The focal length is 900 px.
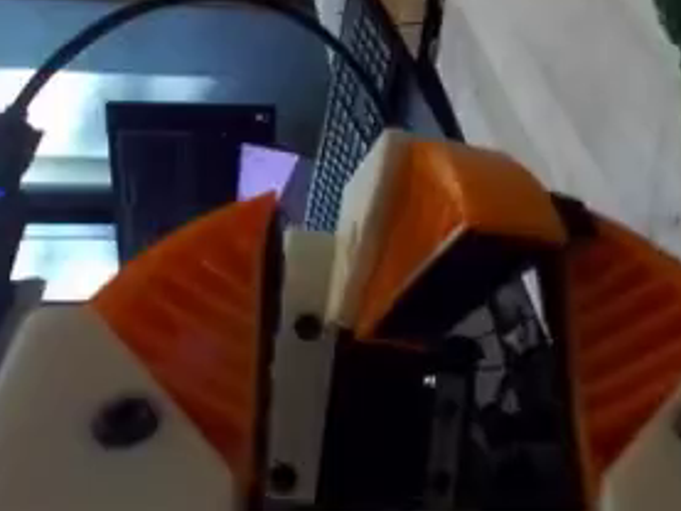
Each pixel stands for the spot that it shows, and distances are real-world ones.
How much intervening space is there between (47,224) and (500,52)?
3200 millimetres

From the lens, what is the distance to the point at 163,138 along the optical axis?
6.000 ft

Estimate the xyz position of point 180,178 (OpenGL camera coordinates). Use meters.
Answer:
(-0.335, 0.166, -1.913)

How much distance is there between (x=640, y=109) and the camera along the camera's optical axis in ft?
1.420

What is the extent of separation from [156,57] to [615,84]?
8.043ft

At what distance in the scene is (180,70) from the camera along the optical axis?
2780mm

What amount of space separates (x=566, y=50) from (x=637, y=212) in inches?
5.29

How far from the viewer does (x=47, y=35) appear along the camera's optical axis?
2.901 metres

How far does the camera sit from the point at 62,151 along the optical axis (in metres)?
3.349

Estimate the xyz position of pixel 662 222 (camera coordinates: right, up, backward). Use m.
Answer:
(0.151, 0.016, -0.415)

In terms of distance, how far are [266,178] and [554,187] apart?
126.6 cm

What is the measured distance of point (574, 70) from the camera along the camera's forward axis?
0.517 m

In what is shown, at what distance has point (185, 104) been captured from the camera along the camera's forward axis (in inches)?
69.13

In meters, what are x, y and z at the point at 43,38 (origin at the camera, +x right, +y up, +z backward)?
(-0.955, 0.704, -2.910)

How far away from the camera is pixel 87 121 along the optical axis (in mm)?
3234

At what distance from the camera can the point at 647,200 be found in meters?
0.429
